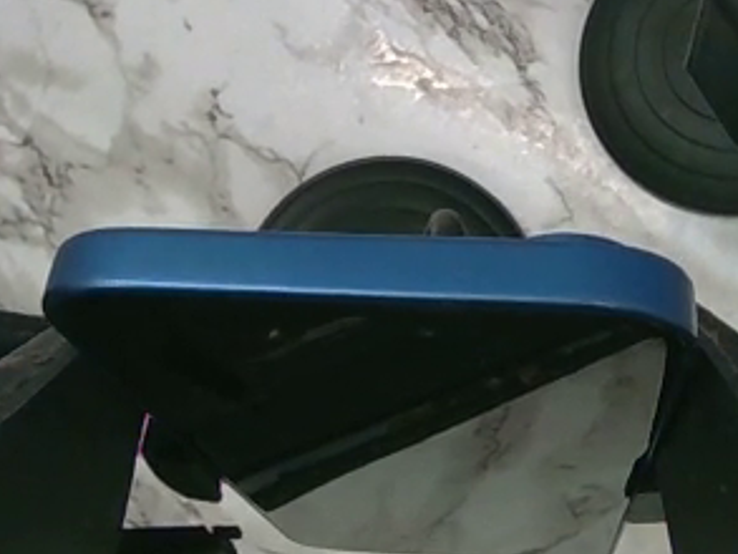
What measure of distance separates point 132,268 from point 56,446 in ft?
0.08

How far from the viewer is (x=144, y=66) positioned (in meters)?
0.43

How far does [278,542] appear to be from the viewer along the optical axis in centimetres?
40.6

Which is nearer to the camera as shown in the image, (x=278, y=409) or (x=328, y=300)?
(x=328, y=300)

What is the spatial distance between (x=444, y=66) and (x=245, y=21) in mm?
90

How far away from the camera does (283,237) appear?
3.99 inches

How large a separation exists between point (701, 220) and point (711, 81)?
0.595 feet

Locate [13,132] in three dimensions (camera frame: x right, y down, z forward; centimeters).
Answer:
(-15.8, -6.5, 44.9)

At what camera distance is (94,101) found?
436 mm

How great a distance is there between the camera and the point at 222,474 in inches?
6.32

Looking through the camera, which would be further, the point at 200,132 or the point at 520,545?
the point at 200,132

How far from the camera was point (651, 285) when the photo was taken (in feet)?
0.33

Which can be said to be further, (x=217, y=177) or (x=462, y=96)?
(x=217, y=177)

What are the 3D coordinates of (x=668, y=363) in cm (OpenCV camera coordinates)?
(3.5, 1.0, 11.4)

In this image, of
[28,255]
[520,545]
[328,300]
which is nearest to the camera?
[328,300]

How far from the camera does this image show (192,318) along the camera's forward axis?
10.8 cm

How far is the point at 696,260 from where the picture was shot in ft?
1.17

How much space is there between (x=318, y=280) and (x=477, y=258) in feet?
0.05

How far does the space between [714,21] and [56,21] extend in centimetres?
34.6

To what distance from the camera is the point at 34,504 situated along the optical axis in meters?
0.11

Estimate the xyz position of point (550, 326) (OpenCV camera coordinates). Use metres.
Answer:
(0.018, 0.005, 0.100)

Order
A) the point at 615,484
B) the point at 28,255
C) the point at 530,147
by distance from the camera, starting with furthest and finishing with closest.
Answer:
the point at 28,255 > the point at 530,147 > the point at 615,484

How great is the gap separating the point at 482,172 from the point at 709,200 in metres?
0.09
